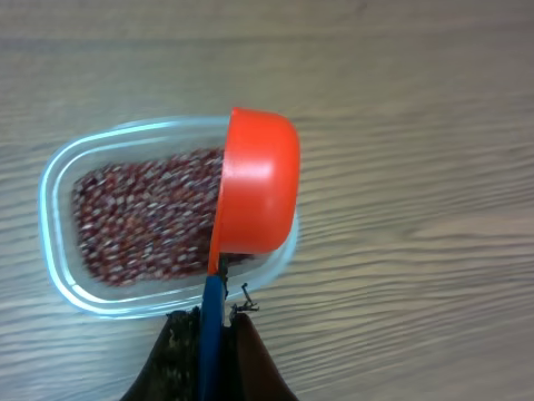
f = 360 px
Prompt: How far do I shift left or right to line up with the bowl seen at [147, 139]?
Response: Left by 5.0 centimetres.

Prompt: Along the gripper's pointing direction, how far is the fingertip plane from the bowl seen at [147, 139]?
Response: Roughly 15.8 centimetres.

